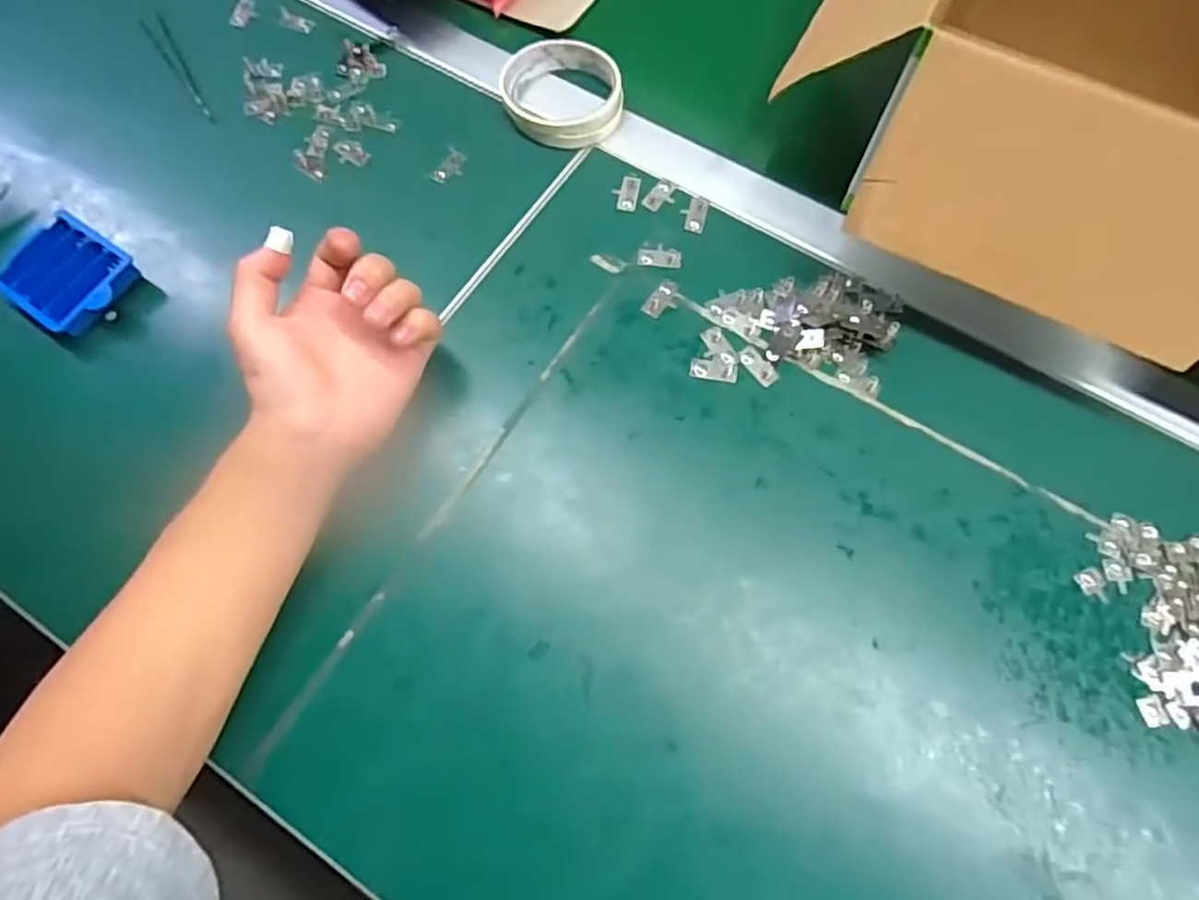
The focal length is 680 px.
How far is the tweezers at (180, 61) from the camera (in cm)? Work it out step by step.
Edge pixels: (143, 18), (215, 121)
Real size parallel to the image plane ≈ 9.4 cm
Apparent size = √((215 - 143)² + (121 - 18)²) = 126 px
Distance = focal length × real size / apparent size = 680 × 9.4 / 126 = 50.7 cm
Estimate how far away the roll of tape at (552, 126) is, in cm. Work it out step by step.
Edge pixels: (499, 94), (623, 94)
Real size parallel to the image plane ≈ 9.3 cm
Apparent size = 623 - 499 = 124 px
Distance = focal length × real size / apparent size = 680 × 9.3 / 124 = 51.0 cm
